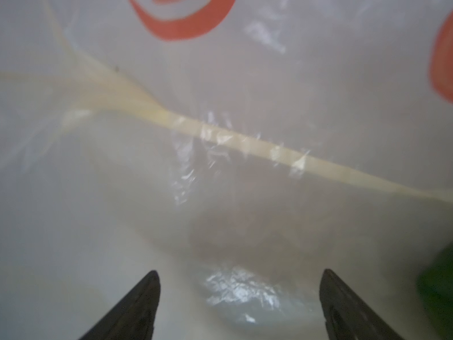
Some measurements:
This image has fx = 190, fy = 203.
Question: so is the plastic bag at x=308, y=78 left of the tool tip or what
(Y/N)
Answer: N

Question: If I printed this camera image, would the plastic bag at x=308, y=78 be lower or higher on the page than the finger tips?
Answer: higher

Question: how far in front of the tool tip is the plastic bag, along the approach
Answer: 89 millimetres

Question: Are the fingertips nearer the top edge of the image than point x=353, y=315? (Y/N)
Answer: Y

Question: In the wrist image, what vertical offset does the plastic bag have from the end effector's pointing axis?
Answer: 81 millimetres up

